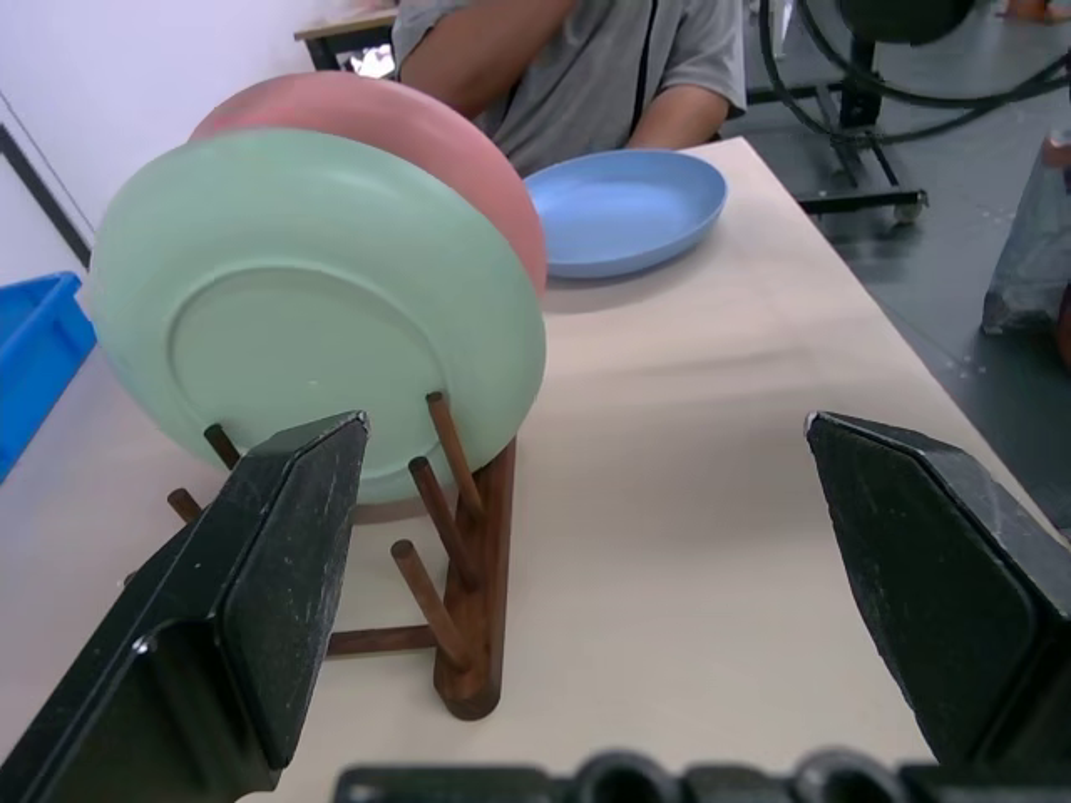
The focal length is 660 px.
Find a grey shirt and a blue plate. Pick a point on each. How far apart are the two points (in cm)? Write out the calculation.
Grey shirt: at (578, 101), depth ≈ 86.7 cm
Blue plate: at (660, 209), depth ≈ 54.1 cm
Difference across the image ≈ 24.7 cm
Depth difference = 86.7 − 54.1 = 32.6 cm
Total distance = √(difference across the image² + depth difference²) = √(24.7² + 32.6²) = 40.9 cm
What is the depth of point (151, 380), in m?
0.24
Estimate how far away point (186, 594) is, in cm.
6.0
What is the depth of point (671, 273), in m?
0.46
